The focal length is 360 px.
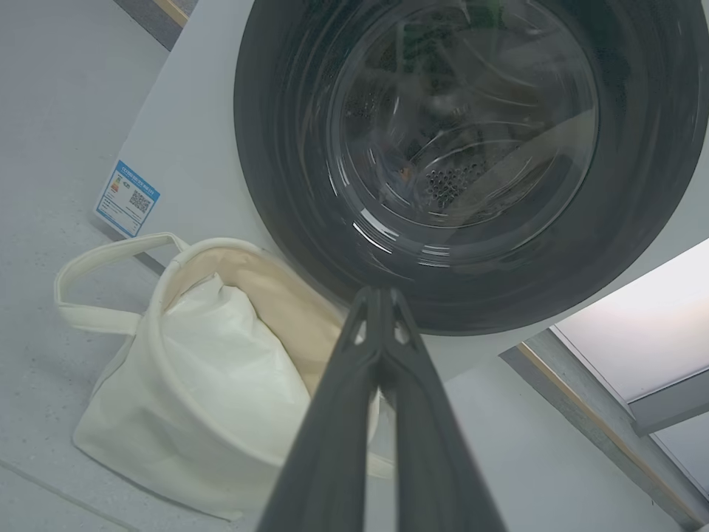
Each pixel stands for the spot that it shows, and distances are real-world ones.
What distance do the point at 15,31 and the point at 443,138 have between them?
941mm

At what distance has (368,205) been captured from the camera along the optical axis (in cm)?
51.5

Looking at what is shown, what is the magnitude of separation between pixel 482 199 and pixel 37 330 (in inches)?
23.45

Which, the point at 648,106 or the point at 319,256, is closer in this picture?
the point at 648,106

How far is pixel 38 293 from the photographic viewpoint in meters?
0.509

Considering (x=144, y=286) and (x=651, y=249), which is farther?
(x=144, y=286)

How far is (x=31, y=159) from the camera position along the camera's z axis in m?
0.623

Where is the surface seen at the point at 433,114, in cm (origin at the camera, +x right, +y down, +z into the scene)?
(9.7, -19.0, 44.4)

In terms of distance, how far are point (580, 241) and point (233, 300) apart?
0.472m

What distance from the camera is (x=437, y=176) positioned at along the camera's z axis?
1.596 feet

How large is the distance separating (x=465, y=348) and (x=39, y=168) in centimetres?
75.7

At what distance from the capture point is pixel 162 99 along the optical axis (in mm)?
473

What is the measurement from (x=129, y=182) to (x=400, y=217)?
0.400 meters

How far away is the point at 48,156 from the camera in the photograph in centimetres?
64.7

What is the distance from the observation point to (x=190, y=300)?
52.4cm

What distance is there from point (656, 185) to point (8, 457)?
72.6cm

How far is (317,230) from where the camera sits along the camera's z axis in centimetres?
47.9

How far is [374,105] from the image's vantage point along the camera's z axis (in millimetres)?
447

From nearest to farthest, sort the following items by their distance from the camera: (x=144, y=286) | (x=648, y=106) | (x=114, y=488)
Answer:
(x=648, y=106)
(x=114, y=488)
(x=144, y=286)

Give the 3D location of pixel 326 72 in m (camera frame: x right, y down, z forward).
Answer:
(-0.032, -0.220, 0.409)

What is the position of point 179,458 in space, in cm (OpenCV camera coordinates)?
(-17.9, 19.6, 38.8)

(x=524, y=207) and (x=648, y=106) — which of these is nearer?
(x=648, y=106)

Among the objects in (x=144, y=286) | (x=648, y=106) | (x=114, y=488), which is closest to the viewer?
(x=648, y=106)
